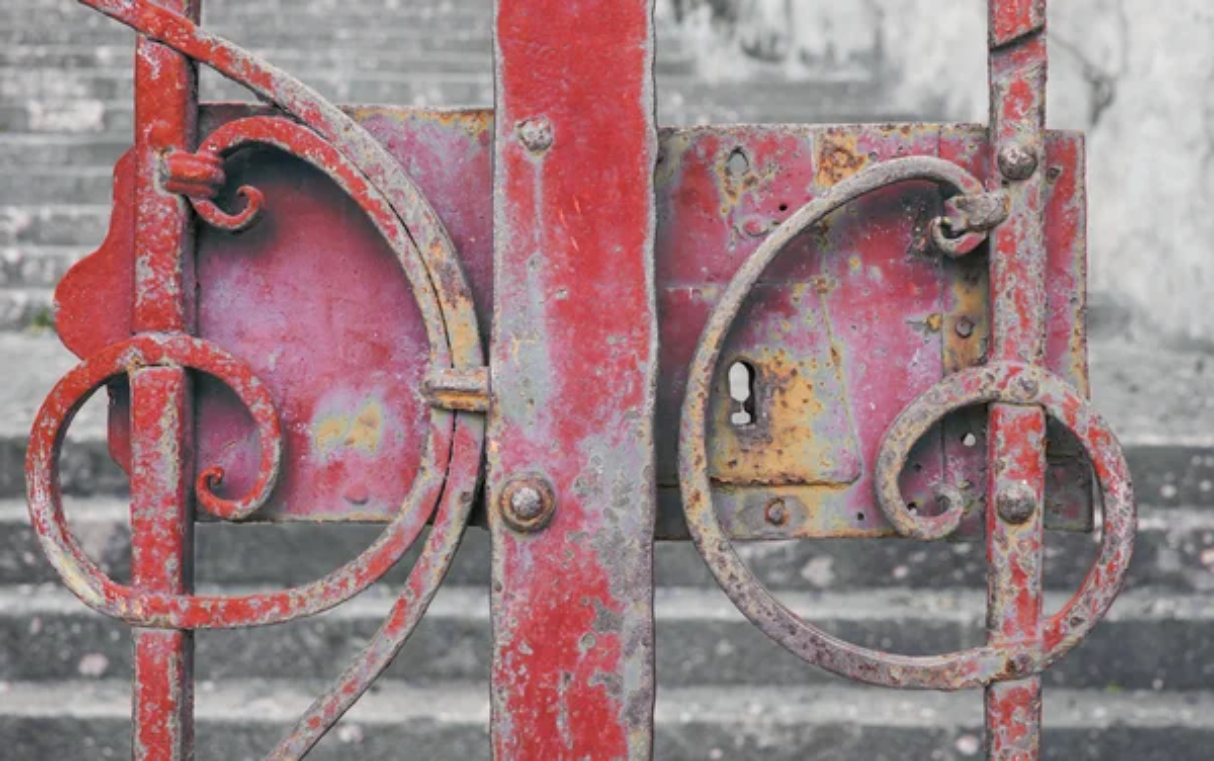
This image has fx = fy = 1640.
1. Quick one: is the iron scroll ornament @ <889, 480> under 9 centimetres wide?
No.
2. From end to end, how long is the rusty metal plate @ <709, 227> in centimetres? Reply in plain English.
Measured along its longest side, the rusty metal plate @ <709, 227> is about 38.6 centimetres.
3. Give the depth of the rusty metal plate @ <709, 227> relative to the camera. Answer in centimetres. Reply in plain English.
Measured from the camera, the rusty metal plate @ <709, 227> is 62.5 centimetres away.
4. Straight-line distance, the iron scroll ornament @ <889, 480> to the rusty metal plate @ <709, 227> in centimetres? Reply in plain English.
The segment joining the iron scroll ornament @ <889, 480> and the rusty metal plate @ <709, 227> has a length of 11.7 centimetres.
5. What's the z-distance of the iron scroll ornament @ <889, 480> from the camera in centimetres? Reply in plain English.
The distance from the camera to the iron scroll ornament @ <889, 480> is 60.8 centimetres.
